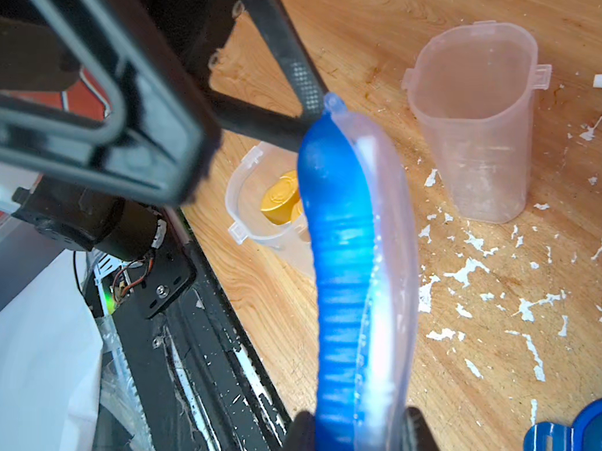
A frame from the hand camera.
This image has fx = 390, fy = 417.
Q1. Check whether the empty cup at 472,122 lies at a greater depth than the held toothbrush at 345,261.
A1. yes

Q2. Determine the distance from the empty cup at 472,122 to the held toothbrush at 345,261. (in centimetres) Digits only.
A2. 16.6

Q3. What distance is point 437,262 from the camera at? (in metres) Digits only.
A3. 0.330

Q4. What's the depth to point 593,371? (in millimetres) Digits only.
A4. 244

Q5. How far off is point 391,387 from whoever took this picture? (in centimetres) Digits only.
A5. 8.3

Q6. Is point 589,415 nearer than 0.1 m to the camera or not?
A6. no

